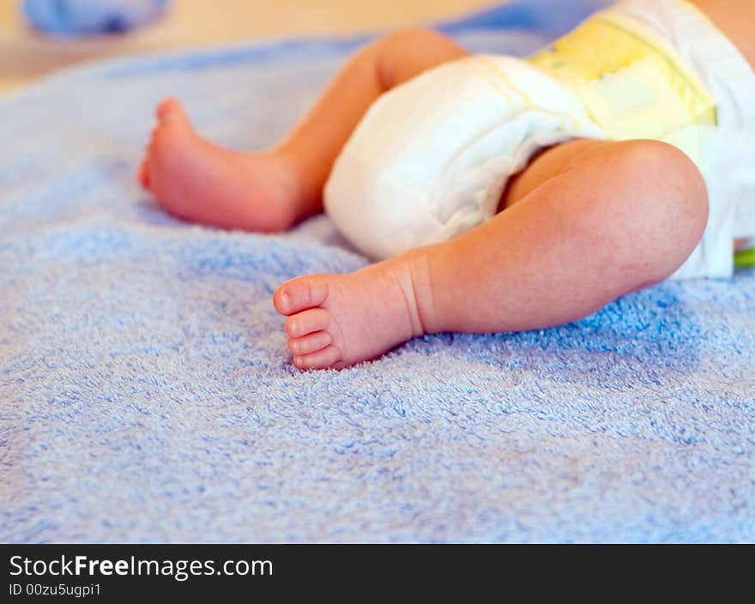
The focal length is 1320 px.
(1) depth from camera for the white diaper at (445,150)
Solution: 59.8 centimetres from the camera.
